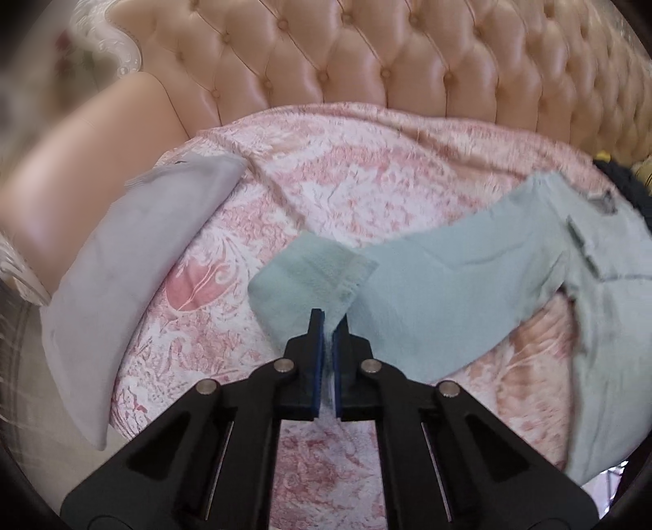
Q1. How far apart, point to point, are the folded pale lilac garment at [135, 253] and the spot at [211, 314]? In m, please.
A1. 0.121

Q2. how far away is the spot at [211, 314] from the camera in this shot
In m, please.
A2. 0.177

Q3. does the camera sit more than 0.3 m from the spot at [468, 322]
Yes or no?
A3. No

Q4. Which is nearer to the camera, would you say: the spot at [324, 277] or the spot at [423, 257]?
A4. spot at [324, 277]

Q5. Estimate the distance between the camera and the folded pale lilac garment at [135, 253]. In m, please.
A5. 0.203

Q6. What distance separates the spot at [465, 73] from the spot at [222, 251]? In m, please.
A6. 0.590

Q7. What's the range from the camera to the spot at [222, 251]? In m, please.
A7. 0.209

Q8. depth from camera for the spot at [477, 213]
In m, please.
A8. 0.233

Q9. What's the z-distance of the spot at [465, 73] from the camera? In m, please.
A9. 0.382

